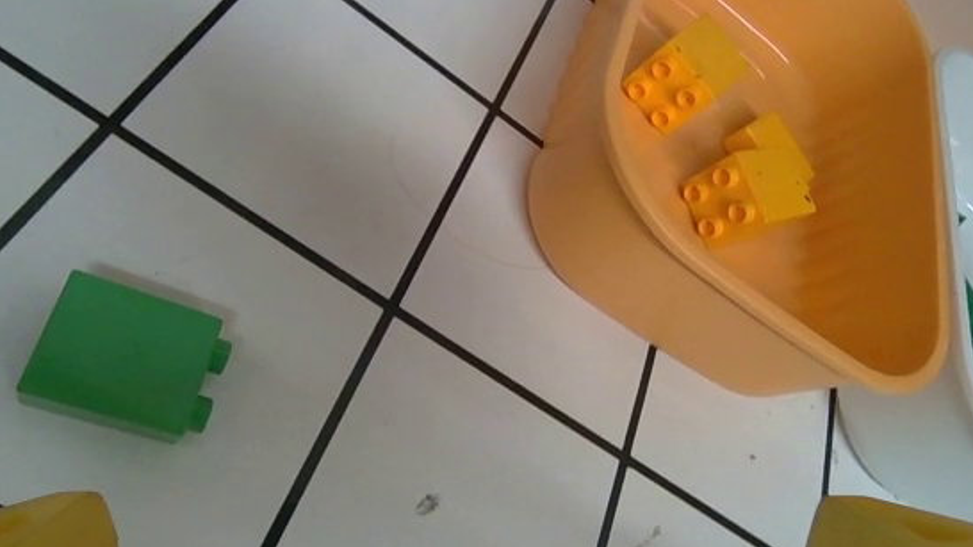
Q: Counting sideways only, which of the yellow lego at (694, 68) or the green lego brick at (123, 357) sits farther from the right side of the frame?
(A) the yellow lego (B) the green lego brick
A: B
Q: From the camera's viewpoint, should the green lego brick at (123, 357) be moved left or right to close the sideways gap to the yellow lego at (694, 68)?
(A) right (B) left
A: A
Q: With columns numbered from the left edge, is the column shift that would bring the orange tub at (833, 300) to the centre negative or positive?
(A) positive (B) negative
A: B
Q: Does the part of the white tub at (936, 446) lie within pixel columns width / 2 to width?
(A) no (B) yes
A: B
